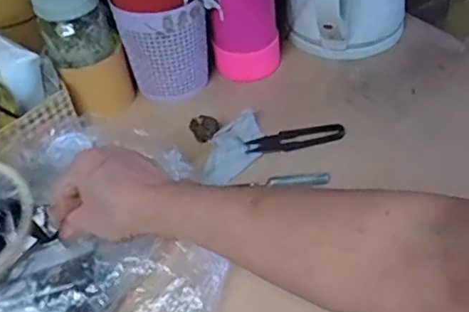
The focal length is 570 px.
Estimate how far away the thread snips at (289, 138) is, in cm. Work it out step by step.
Opposite edges: (245, 149), (345, 129)
Real size ~ 10.2 cm
Size in pixels = sqrt((345 - 245)**2 + (149 - 129)**2) = 102 px
Depth = focal length * real size / size in pixels = 570 * 10.2 / 102 = 57.0 cm
